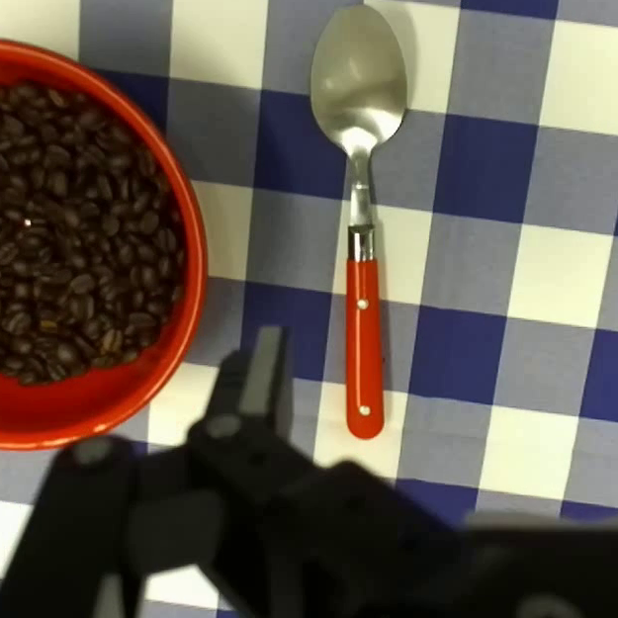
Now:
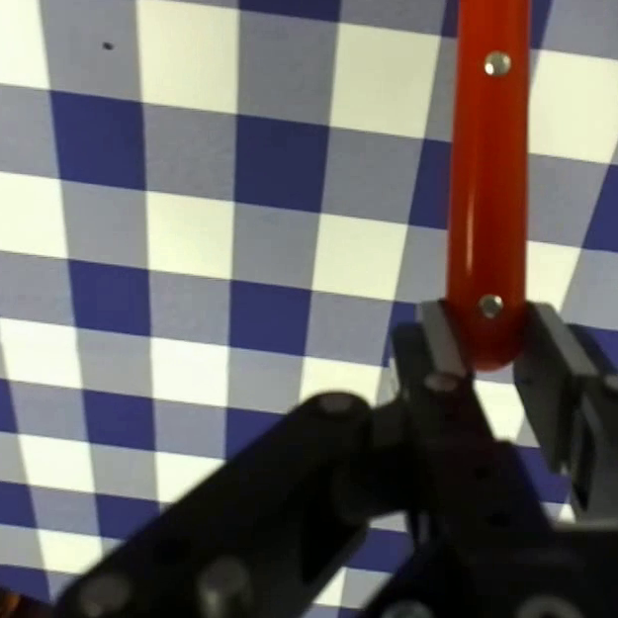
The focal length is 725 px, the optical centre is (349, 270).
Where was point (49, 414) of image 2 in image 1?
out of view
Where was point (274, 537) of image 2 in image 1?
on the gripper
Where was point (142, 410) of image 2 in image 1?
out of view
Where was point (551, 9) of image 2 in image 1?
hidden
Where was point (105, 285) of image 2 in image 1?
out of view
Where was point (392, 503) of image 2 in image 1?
on the gripper
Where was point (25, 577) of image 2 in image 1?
out of view
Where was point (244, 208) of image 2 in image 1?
out of view
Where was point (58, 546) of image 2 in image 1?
out of view
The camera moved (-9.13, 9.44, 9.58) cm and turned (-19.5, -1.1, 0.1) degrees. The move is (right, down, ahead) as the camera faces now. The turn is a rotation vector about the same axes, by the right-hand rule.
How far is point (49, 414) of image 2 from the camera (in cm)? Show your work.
Match in image 1: out of view, so can't triangulate
Depth ≈ 41.3 cm
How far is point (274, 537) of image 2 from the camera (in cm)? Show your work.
Match in image 1: it moves with the camera, so can't triangulate
Depth ≈ 9.7 cm
